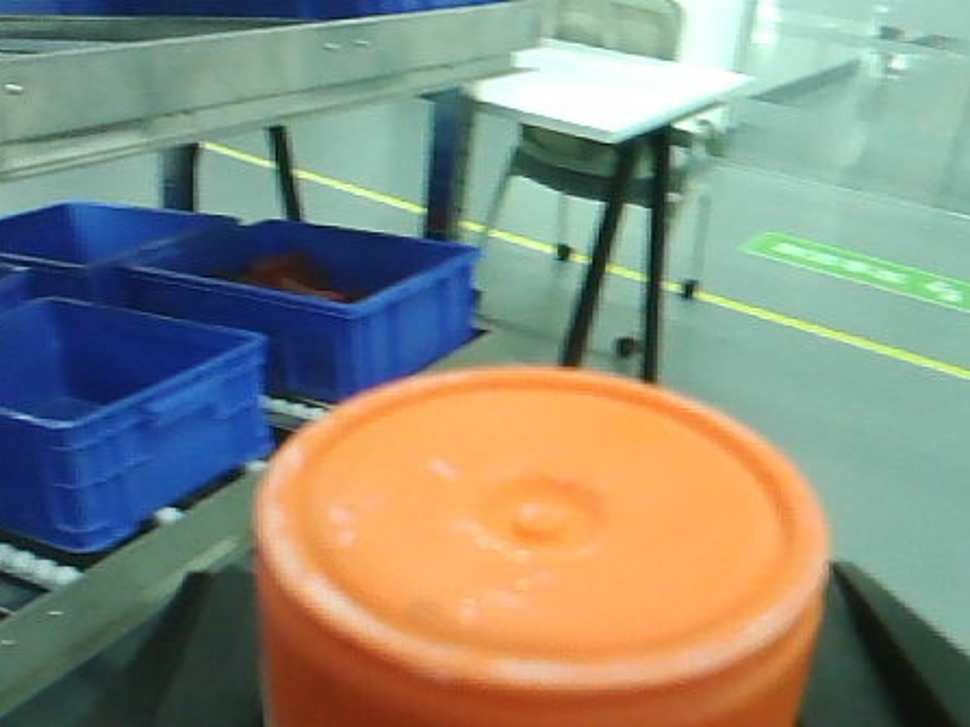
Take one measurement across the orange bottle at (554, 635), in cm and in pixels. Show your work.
Physical size ≈ 4.2 cm
Opposite edges: (263, 635), (814, 635)
Apparent size = 814 − 263 = 551 px
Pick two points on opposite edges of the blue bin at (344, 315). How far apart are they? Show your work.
Physical size ≈ 56.7 cm
Opposite edges: (126, 286), (470, 333)
Apparent size = √((470 − 126)² + (333 − 286)²) = 347 px
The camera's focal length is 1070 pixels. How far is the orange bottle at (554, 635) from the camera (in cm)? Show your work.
Depth = focal length × physical size ÷ apparent size = 1070 × 4.2 ÷ 551 = 8.2 cm
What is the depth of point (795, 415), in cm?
336.9
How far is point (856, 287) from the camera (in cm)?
447.9
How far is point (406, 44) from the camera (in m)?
1.28
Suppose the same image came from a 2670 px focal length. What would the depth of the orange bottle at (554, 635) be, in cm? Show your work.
Depth = focal length × physical size ÷ apparent size = 2670 × 4.2 ÷ 551 = 20.4 cm
